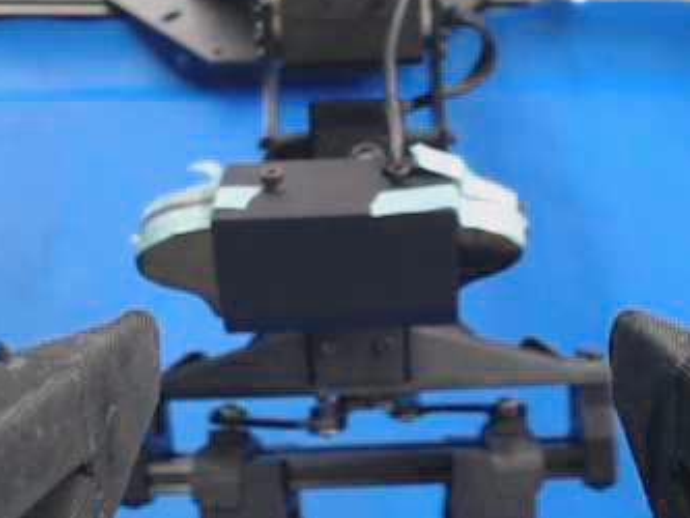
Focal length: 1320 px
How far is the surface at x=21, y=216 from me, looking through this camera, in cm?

Looks like 60.6 cm.

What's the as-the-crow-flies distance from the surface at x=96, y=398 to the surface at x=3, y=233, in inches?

approx 18.7 in

